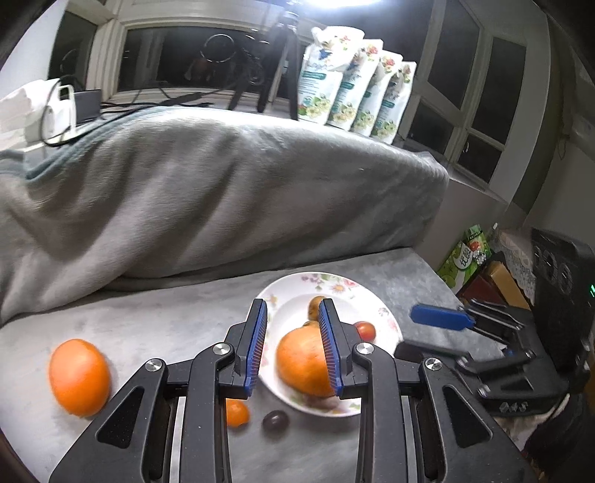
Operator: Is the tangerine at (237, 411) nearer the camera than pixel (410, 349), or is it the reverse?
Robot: Pixel (410, 349).
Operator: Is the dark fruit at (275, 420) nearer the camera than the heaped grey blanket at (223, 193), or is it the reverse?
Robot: The dark fruit.
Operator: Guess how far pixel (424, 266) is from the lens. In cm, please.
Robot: Approximately 41.8 centimeters.
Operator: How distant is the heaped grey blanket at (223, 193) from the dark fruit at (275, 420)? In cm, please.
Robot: Approximately 21.7 centimeters.
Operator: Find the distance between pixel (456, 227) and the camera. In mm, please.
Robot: Approximately 578 millimeters.
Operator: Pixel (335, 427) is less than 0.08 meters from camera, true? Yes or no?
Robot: No.
